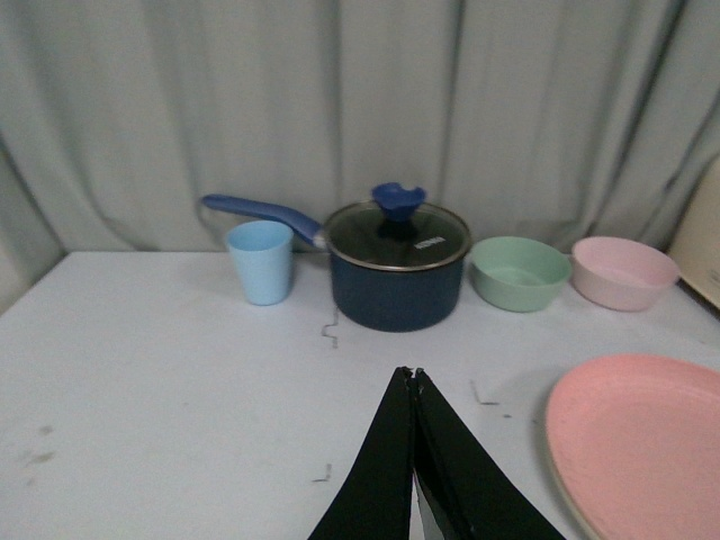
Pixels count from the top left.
Checking: how far is point <605, 196> from my camera right now, in cm? ~59.1 cm
So how far away from us is point <199, 476> in this picture, in cm? ~36.2 cm
the depth at point <655, 55>, in cm? ~49.3 cm
Would you say point <45, 271> or point <610, 360> is farther from the camera? point <45, 271>
dist point <552, 317> to point <45, 271>, in cm? ~68.1 cm
